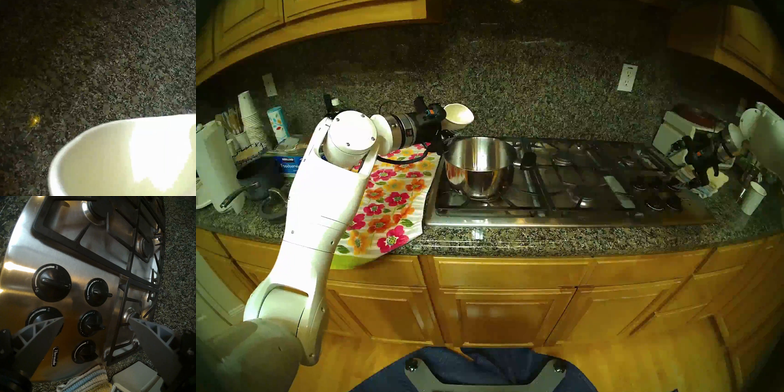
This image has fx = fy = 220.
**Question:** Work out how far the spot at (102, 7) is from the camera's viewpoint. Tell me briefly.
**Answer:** The camera is 0.580 meters from the spot at (102, 7).

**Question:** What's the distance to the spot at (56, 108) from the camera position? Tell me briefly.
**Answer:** Close to 0.477 meters.

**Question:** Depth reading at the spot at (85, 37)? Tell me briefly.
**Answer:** It's about 0.543 meters away.

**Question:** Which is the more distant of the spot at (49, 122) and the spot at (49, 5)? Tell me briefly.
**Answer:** It would be the spot at (49, 5).

